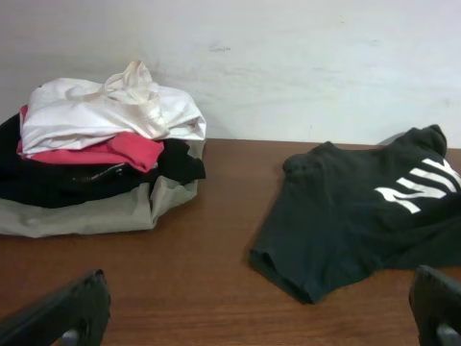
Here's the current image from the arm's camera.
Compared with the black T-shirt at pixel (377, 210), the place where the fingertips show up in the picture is lower.
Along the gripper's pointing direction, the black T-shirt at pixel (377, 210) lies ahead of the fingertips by 11.4 inches.
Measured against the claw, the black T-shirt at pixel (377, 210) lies right.
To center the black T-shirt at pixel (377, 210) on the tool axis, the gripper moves 6.2 inches right and 6.2 inches down.
